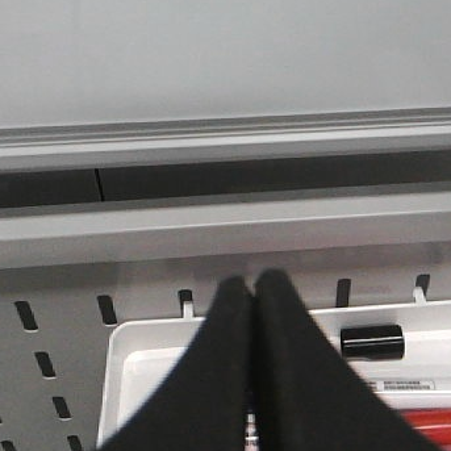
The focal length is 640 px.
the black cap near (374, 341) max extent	0.03m
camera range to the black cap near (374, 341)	0.33m
